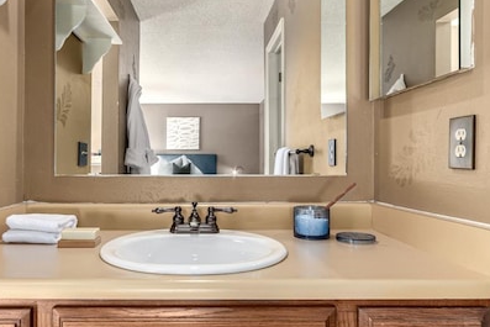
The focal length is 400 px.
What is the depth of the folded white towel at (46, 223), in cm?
112.9
